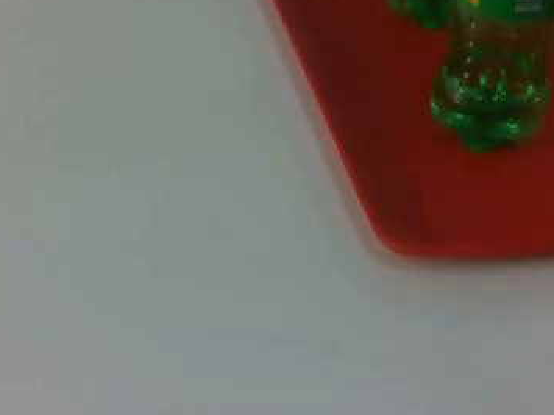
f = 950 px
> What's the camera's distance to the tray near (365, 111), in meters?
0.566 meters
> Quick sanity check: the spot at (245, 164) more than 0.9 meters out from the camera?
no
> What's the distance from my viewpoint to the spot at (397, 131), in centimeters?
55.5 centimeters
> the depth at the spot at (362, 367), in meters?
0.458 meters
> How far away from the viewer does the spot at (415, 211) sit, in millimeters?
516 millimeters
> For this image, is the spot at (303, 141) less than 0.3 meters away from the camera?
no
